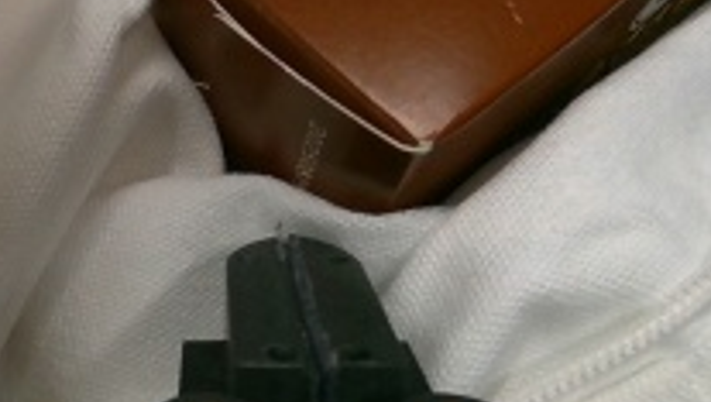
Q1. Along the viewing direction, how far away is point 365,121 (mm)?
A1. About 113mm.

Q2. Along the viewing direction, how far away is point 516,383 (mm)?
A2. About 102mm.

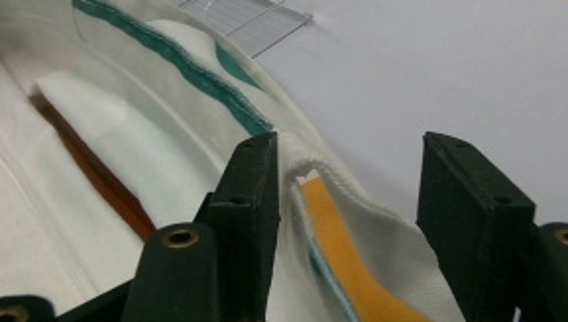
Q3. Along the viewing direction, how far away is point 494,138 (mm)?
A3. About 275mm.

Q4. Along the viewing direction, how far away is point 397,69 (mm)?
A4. About 333mm.

